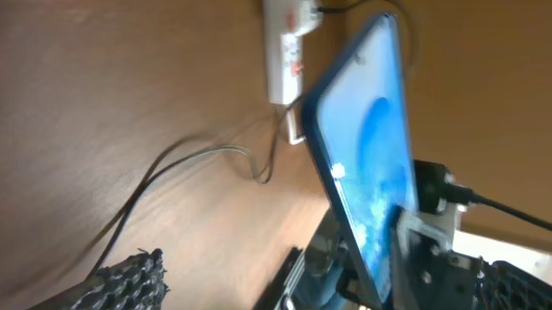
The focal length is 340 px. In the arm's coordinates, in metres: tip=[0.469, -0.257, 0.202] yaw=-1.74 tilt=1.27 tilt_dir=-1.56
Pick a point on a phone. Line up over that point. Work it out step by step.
Phone: pixel (366, 165)
Where the gripper would land: left of the image
Offset right in the image ≈ 0.066 m
Offset up in the image ≈ 0.012 m
Image right, in the arm's axes = (cos(yaw), sin(yaw)) = (cos(-1.74), sin(-1.74)) = (-0.168, -0.986)
Image up, in the arm's axes = (-sin(yaw), cos(yaw)) = (0.986, -0.168)
Move = offset right × image right + offset up × image up = 0.066 × (-0.168, -0.986) + 0.012 × (0.986, -0.168) = (0.001, -0.067) m
Target = tip + move = (0.469, -0.257) + (0.001, -0.067) = (0.470, -0.324) m
Length of the move = √(0.001² + (-0.067)²) = 0.067 m
Lined up before moving (within 0.02 m)? 0.067 ≥ 0.02, so no
